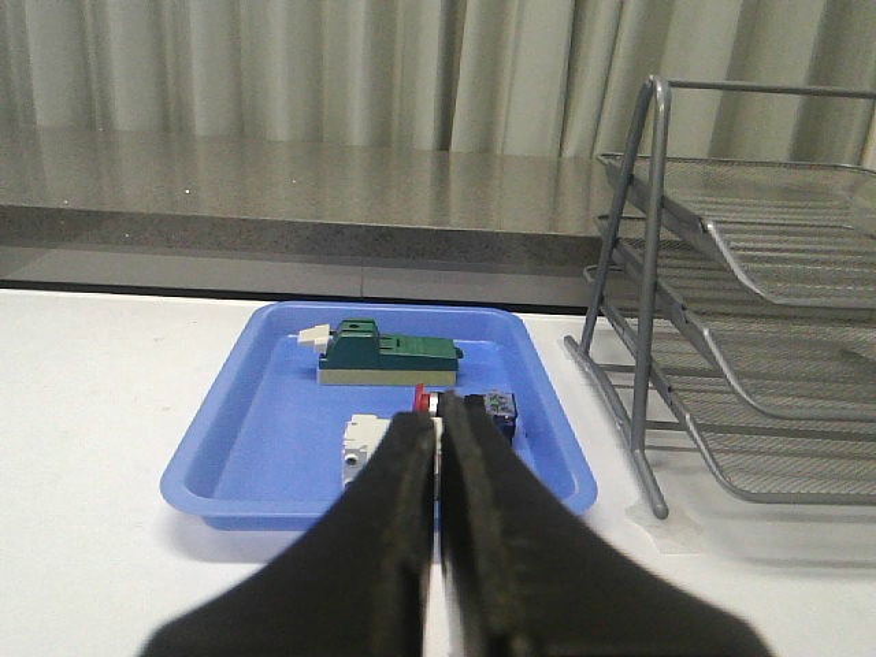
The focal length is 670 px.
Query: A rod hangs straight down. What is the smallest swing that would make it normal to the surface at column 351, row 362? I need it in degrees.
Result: About 87 degrees
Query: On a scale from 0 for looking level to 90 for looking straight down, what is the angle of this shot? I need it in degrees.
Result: About 23 degrees
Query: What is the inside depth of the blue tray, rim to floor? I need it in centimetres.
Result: About 2.9 cm
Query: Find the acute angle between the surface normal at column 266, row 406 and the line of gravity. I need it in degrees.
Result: About 1 degree
